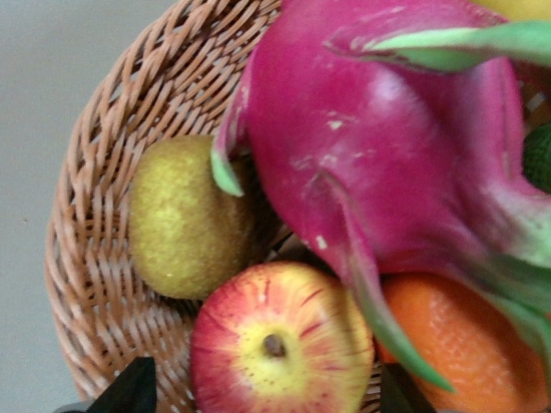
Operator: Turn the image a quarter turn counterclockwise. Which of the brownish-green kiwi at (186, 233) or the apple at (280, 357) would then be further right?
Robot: the apple
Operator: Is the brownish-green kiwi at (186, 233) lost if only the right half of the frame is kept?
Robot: yes
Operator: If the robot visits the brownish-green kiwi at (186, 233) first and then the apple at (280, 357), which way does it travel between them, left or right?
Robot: right
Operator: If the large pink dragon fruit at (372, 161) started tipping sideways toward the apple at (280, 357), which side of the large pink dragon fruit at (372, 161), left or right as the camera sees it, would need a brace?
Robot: left
